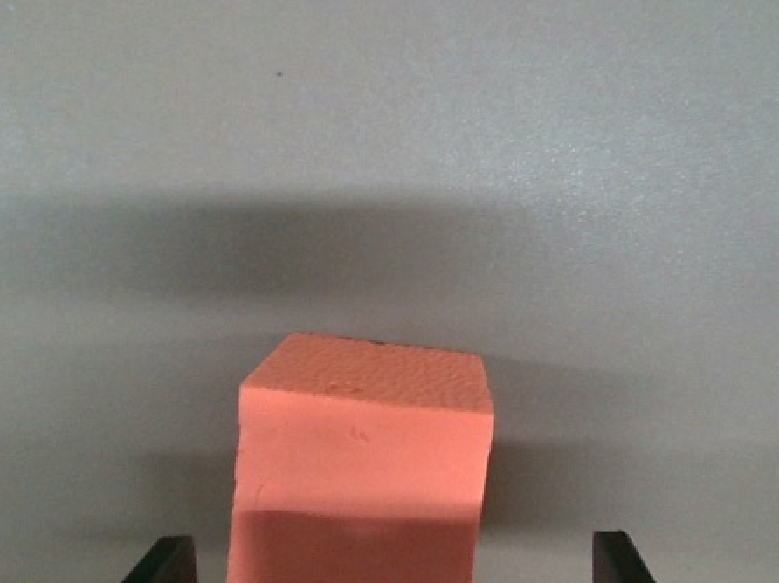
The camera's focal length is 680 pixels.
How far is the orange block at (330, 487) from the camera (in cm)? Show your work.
Real span ≈ 5.7 cm
Endpoints: (236, 477), (480, 504)
Span in the image = √((480 − 236)² + (504 − 477)²) = 245 px
Depth = focal length × real span / span in the image = 680 × 5.7 / 245 = 15.8 cm
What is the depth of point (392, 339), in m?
0.21
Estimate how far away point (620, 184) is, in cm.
20.4
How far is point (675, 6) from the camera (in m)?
0.20
